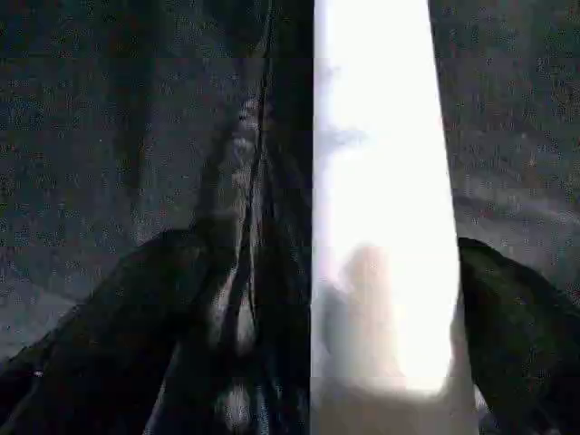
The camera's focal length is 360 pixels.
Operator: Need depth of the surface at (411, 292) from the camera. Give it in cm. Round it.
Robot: 7 centimetres.
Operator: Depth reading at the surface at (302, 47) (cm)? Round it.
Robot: 14 centimetres.
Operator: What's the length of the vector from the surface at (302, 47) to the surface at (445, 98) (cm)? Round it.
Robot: 6 centimetres.
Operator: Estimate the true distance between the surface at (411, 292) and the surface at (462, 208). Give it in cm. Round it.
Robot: 8 centimetres.
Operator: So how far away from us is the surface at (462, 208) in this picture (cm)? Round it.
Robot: 13 centimetres.
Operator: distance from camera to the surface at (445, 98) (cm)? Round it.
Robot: 14 centimetres.
